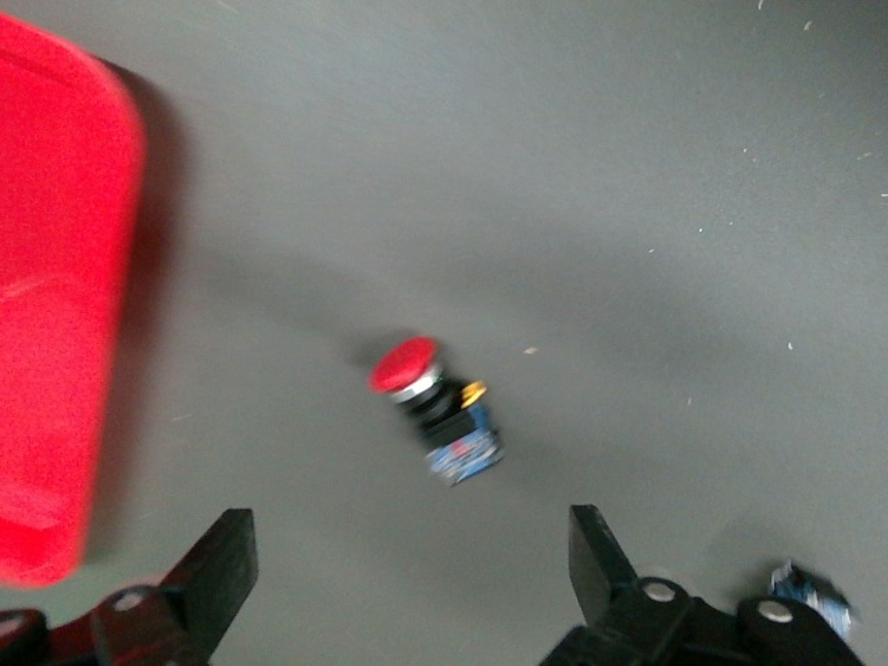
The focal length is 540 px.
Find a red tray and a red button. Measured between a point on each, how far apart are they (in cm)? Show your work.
Red tray: at (72, 144), depth ≈ 26.8 cm
Red button: at (405, 364), depth ≈ 28.0 cm
Difference in the image plane ≈ 20.0 cm
Depth difference = 28.0 - 26.8 = 1.2 cm
Distance = √(difference in the image plane² + depth difference²) = √(20.0² + 1.2²) = 20.0 cm
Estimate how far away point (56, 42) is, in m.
0.237
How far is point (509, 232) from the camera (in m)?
0.273
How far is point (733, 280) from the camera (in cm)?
27.4
